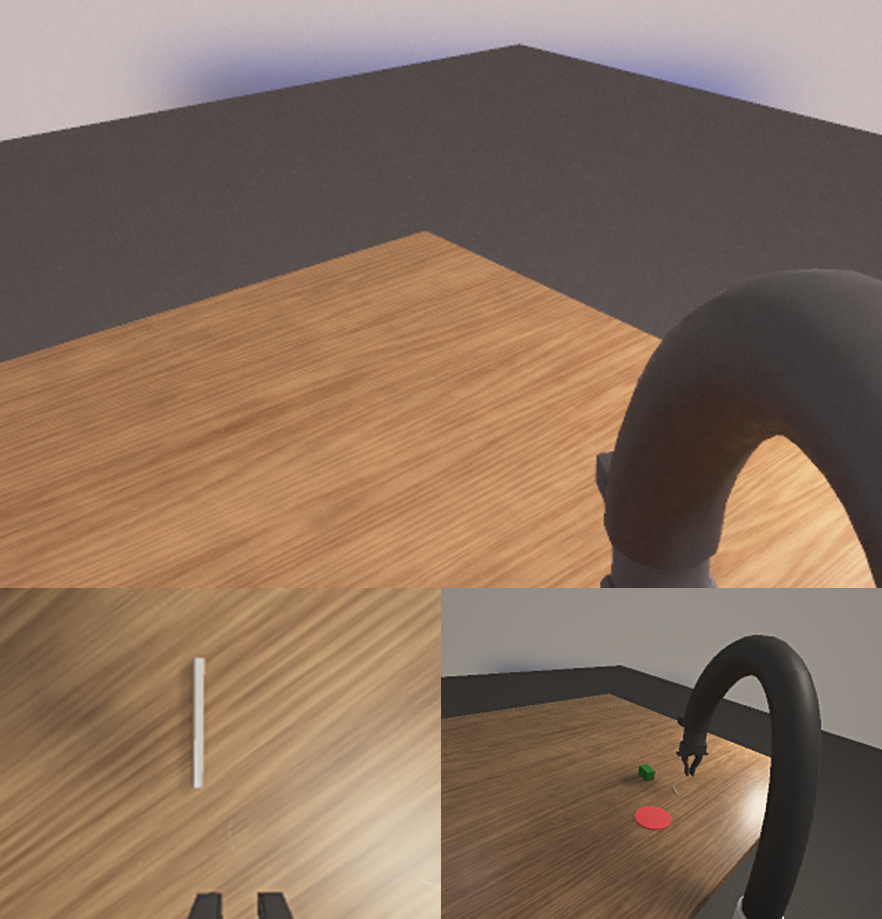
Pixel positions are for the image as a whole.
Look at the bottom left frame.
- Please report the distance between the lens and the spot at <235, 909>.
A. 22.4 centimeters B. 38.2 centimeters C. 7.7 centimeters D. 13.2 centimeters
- A. 22.4 centimeters
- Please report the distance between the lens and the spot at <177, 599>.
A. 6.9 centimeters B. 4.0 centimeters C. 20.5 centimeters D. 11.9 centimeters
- C. 20.5 centimeters
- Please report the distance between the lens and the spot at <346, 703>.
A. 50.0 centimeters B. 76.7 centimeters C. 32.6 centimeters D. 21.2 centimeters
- D. 21.2 centimeters
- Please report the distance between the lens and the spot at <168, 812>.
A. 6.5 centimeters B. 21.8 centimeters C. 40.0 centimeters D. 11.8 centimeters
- B. 21.8 centimeters
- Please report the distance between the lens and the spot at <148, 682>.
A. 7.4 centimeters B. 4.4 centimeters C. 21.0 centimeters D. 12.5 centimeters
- C. 21.0 centimeters
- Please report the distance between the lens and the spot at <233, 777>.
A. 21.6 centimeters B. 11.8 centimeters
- A. 21.6 centimeters
